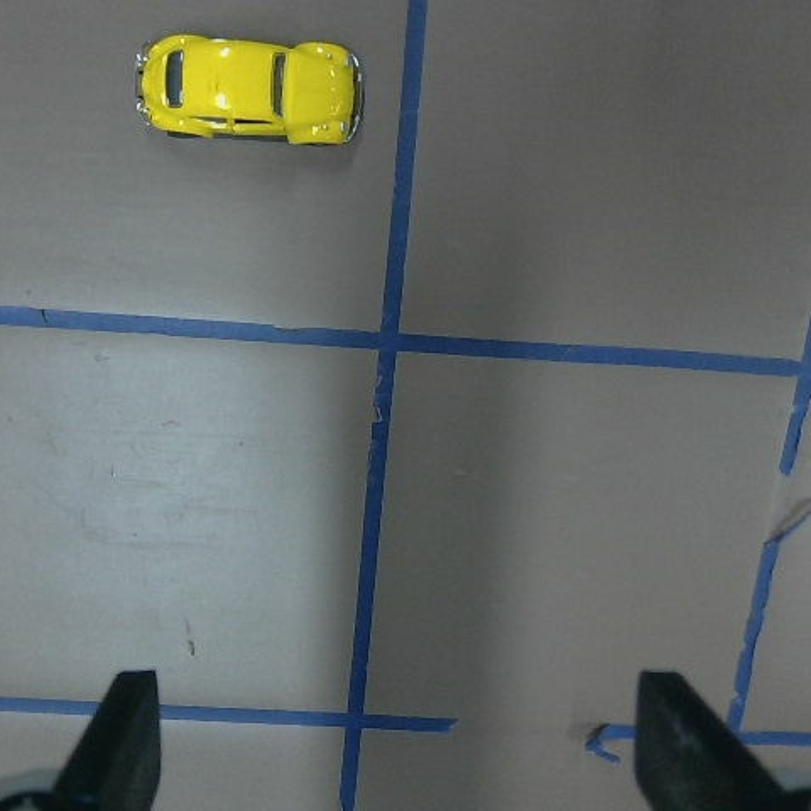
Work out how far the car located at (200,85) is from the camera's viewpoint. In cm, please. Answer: 37.7 cm
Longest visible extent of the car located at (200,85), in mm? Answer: 113 mm
